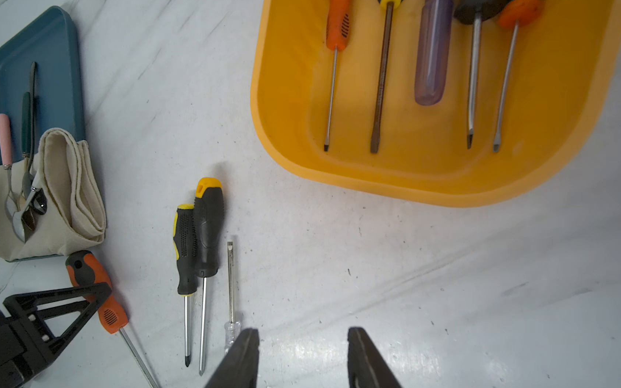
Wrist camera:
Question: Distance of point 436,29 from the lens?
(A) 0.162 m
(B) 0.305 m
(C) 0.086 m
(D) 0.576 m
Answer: (A)

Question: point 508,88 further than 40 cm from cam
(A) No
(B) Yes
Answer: (A)

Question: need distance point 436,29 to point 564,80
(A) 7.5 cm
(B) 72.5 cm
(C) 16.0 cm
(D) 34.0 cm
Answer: (A)

